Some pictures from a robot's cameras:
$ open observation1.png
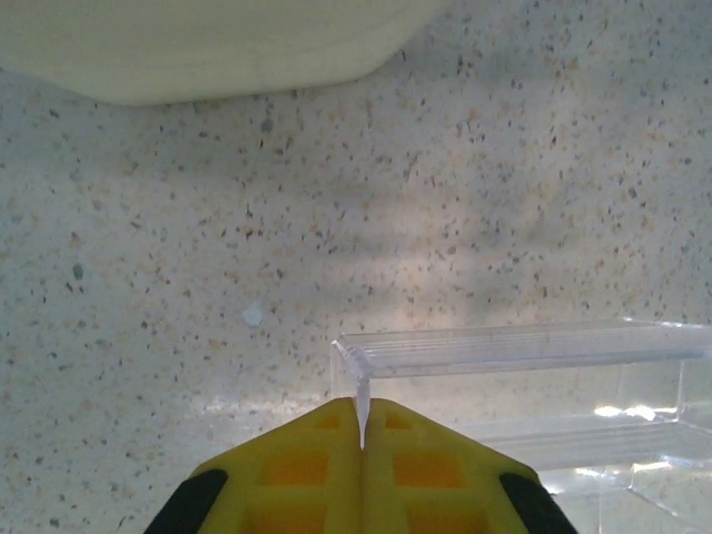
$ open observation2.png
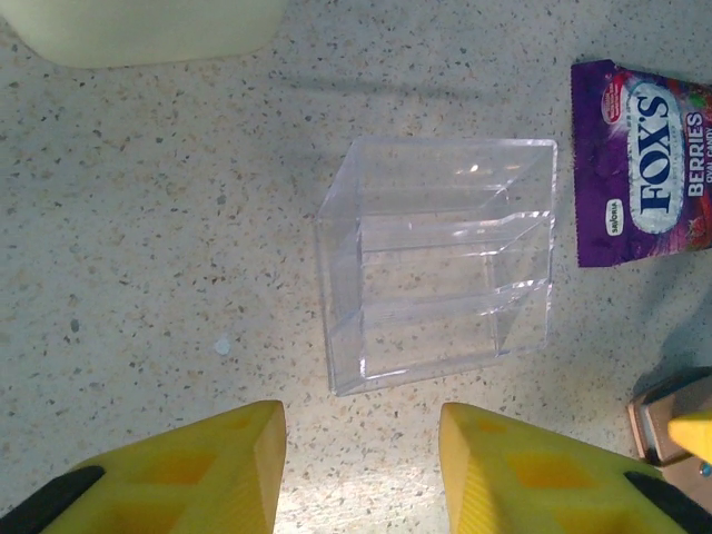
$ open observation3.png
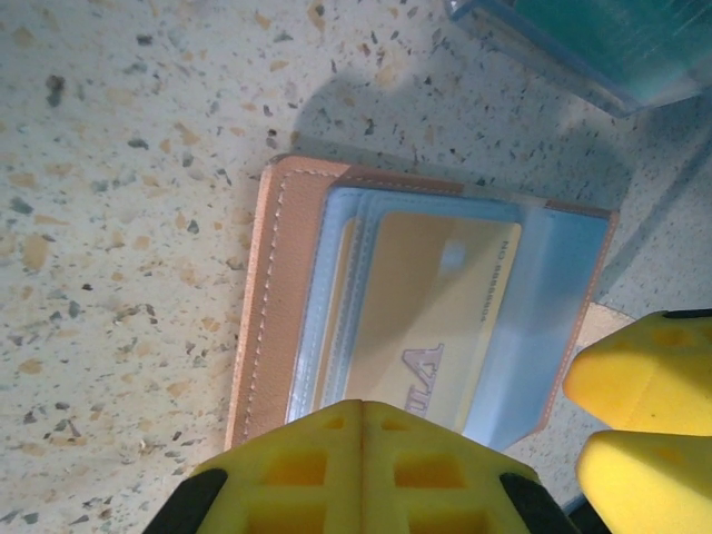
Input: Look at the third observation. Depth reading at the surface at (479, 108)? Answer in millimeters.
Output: 118 millimeters
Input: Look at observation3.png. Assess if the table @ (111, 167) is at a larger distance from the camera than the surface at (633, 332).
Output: No
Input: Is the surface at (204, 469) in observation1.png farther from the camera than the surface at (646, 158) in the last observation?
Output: No
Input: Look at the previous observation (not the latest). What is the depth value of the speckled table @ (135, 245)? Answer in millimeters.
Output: 198 millimeters
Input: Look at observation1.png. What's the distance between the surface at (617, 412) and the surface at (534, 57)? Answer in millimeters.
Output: 144 millimeters
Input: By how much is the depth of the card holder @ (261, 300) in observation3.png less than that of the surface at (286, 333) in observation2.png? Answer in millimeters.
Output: 131 millimeters
